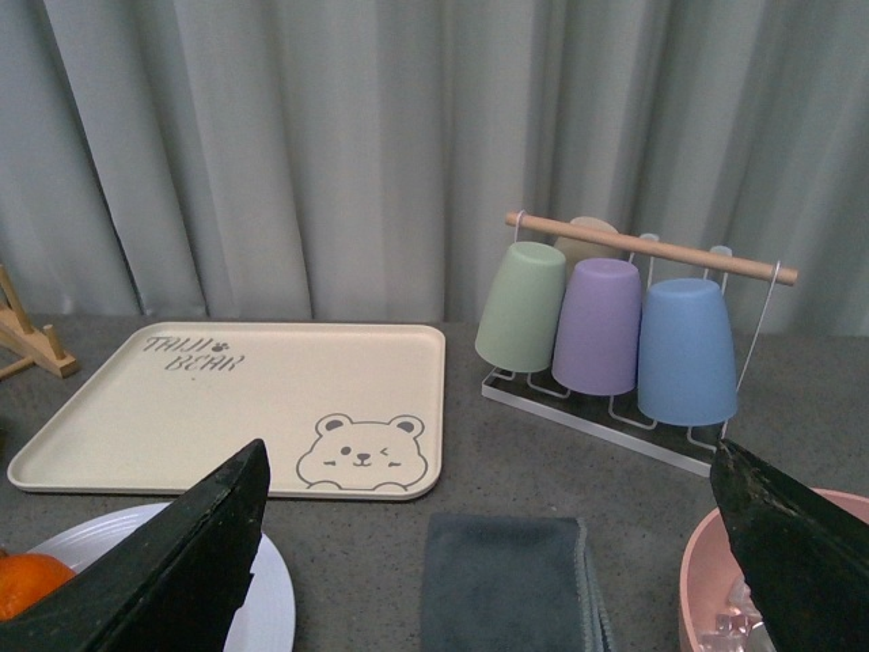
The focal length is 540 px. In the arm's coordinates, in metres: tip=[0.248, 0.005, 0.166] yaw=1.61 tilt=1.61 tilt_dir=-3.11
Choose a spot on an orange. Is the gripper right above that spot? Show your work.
Orange: pixel (31, 576)
Where the gripper would land: below the image
Error right in the image ~ -0.261 m
Error up in the image ~ 0.143 m
Image right, in the arm's axes = (cos(yaw), sin(yaw)) = (cos(1.61), sin(1.61)) = (-0.039, 0.999)
Image up, in the arm's axes = (-sin(yaw), cos(yaw)) = (-0.999, -0.039)
Move = error right * image right + error up * image up = -0.261 * (-0.039, 0.999) + 0.143 * (-0.999, -0.039) = (-0.133, -0.266) m
New position = tip + move = (0.248, 0.005) + (-0.133, -0.266) = (0.115, -0.261) m
Length of the move = sqrt((-0.133)**2 + (-0.266)**2) = 0.297 m
Lined up (within 0.02 m)? 0.297 >= 0.02, so no
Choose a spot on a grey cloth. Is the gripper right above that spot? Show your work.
Grey cloth: pixel (508, 583)
Where the gripper would land: below the image
Error right in the image ~ 0.038 m
Error up in the image ~ 0.174 m
Image right, in the arm's axes = (cos(yaw), sin(yaw)) = (cos(1.61), sin(1.61)) = (-0.039, 0.999)
Image up, in the arm's axes = (-sin(yaw), cos(yaw)) = (-0.999, -0.039)
Move = error right * image right + error up * image up = 0.038 * (-0.039, 0.999) + 0.174 * (-0.999, -0.039) = (-0.175, 0.031) m
New position = tip + move = (0.248, 0.005) + (-0.175, 0.031) = (0.073, 0.036) m
Length of the move = sqrt((-0.175)**2 + 0.031**2) = 0.178 m
Lined up (within 0.02 m)? 0.178 >= 0.02, so no
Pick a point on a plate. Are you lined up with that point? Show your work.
Plate: pixel (264, 624)
Where the gripper would land: below the image
Error right in the image ~ -0.122 m
Error up in the image ~ 0.136 m
Image right, in the arm's axes = (cos(yaw), sin(yaw)) = (cos(1.61), sin(1.61)) = (-0.039, 0.999)
Image up, in the arm's axes = (-sin(yaw), cos(yaw)) = (-0.999, -0.039)
Move = error right * image right + error up * image up = -0.122 * (-0.039, 0.999) + 0.136 * (-0.999, -0.039) = (-0.131, -0.127) m
New position = tip + move = (0.248, 0.005) + (-0.131, -0.127) = (0.117, -0.122) m
Length of the move = sqrt((-0.131)**2 + (-0.127)**2) = 0.182 m
Lined up (within 0.02 m)? 0.182 >= 0.02, so no
